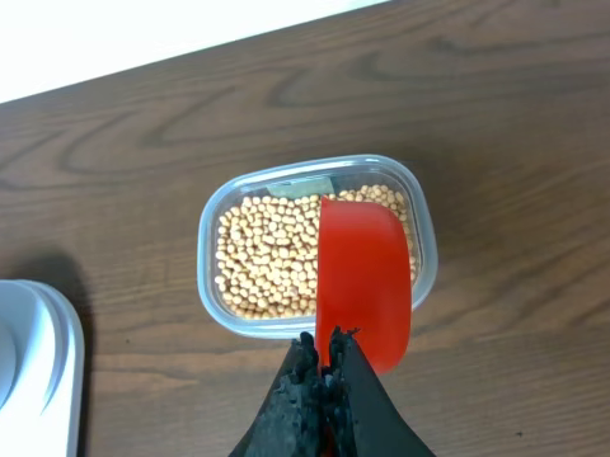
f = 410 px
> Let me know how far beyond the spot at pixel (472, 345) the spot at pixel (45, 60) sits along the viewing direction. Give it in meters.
0.153
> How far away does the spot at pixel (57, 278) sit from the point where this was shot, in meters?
0.395
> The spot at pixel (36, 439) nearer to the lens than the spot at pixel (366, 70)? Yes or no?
Yes
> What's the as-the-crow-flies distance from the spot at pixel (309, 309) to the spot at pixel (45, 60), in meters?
0.411
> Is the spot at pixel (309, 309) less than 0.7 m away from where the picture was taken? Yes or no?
Yes
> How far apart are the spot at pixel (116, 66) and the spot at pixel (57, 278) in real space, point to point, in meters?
0.246
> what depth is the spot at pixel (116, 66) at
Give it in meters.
0.471
